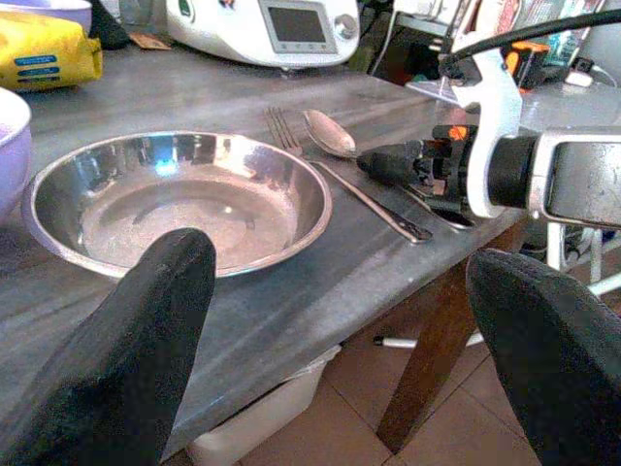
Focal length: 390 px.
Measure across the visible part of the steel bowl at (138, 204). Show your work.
Actual span ≈ 15.7 cm
Endpoints: (22, 207), (331, 201)
Apparent span = √((331 - 22)² + (207 - 201)²) = 309 px
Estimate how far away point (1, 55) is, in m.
0.32
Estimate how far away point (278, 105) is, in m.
0.46
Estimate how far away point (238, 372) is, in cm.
16.7
